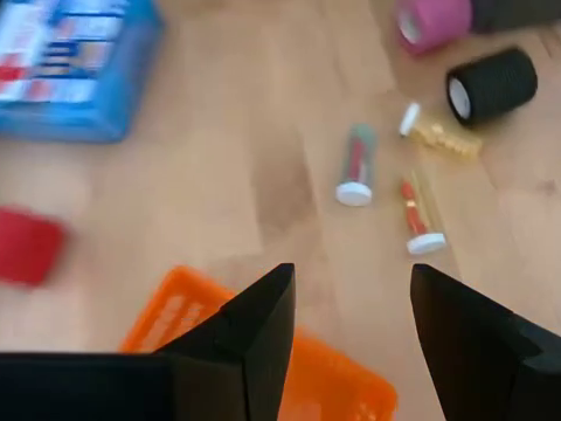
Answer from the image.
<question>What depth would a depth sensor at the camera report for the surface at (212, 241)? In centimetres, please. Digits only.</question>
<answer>30.7</answer>
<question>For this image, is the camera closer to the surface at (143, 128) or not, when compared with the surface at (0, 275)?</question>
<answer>No</answer>
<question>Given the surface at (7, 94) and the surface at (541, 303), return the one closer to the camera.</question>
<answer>surface at (541, 303)</answer>
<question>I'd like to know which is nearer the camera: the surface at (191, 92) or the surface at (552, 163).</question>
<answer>surface at (552, 163)</answer>
